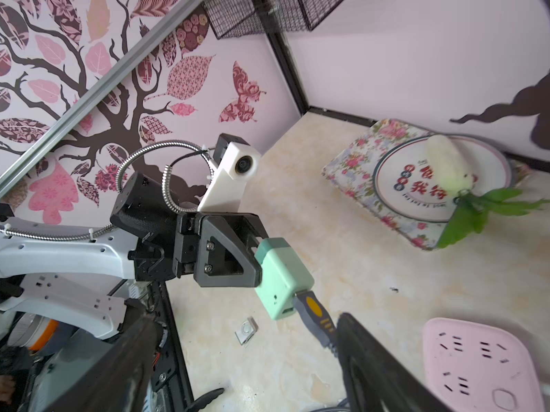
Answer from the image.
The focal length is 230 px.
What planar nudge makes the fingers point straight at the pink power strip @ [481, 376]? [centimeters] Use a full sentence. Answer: The lateral and vertical move bringing the gripper in line with the pink power strip @ [481, 376] is 27.3 centimeters to the right and 20.5 centimeters down.
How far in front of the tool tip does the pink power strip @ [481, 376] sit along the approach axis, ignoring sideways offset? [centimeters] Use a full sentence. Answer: Looking down the gripper's axis, the fingertips are behind the pink power strip @ [481, 376] by 9.3 centimeters.
